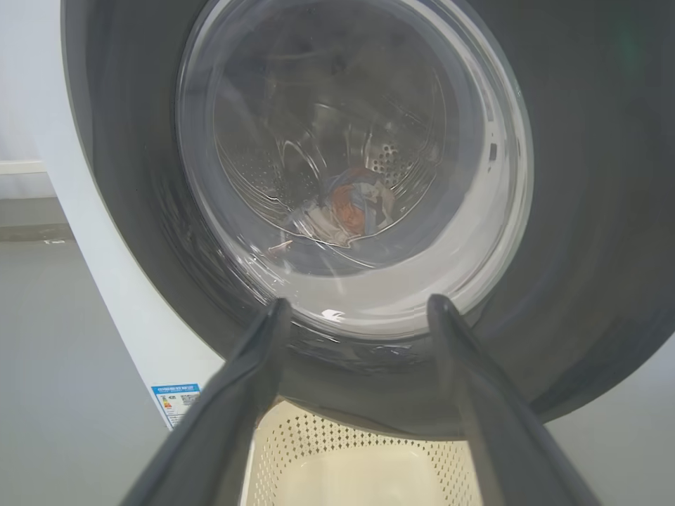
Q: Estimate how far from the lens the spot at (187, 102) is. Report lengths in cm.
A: I'd say 33.3 centimeters.
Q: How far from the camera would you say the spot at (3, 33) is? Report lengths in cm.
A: About 28.1 centimeters.
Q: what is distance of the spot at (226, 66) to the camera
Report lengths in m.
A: Depth: 0.328 meters.
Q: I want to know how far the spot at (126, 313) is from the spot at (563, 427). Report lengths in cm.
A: Best guess: 69.0 centimeters.
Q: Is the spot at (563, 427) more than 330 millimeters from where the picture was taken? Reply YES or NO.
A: YES
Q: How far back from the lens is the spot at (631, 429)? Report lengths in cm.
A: Roughly 53.3 centimeters from the viewpoint.
